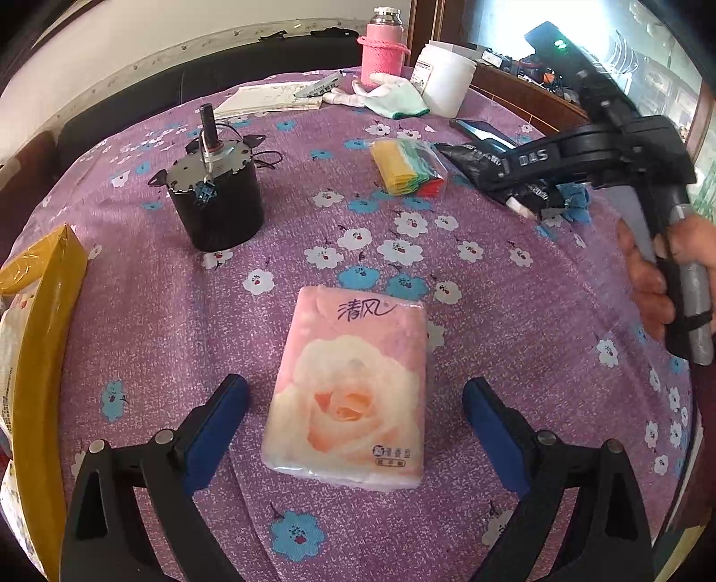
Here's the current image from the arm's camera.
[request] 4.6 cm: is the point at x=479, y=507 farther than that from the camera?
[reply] Yep.
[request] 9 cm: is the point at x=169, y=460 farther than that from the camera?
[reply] Nope.
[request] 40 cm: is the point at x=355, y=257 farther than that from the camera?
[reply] Nope.
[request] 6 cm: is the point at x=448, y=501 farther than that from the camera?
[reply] Yep.
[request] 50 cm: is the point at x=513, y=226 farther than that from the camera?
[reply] Nope.
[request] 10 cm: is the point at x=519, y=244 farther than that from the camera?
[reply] Yep.
